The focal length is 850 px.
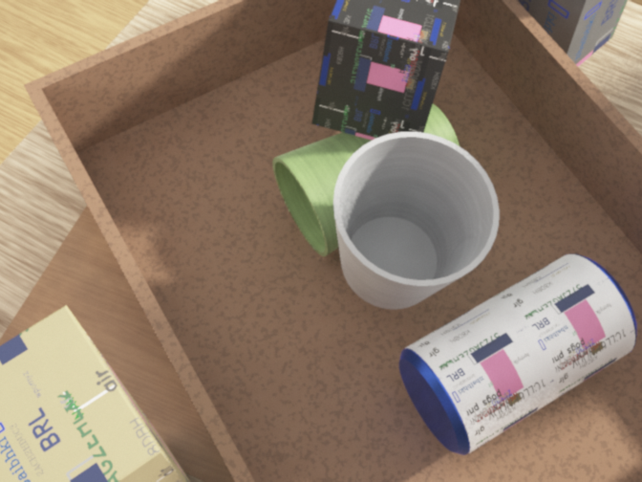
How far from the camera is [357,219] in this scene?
496 mm

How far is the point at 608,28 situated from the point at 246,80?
264 mm

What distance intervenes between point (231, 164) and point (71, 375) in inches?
11.50

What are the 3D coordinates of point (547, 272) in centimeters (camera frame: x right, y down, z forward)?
(12.8, 1.8, 47.8)

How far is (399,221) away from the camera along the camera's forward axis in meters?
0.511

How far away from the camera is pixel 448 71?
61.5cm

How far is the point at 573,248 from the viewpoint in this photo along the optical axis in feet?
1.791

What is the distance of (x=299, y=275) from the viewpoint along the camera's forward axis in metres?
0.541

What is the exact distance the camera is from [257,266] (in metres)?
0.545

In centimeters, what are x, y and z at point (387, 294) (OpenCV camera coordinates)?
(3.5, 2.8, 45.0)

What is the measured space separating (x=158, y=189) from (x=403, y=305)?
0.637ft

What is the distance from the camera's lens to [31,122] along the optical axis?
165.2 centimetres

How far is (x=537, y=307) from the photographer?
1.500 ft

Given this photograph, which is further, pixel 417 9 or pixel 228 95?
pixel 228 95

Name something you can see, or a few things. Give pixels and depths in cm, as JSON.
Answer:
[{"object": "can", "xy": [518, 352], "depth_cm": 44.5}, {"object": "cup", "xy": [412, 217], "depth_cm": 50.7}, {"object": "box", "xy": [382, 65], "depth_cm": 46.5}]

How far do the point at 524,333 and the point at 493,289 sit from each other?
0.086 metres
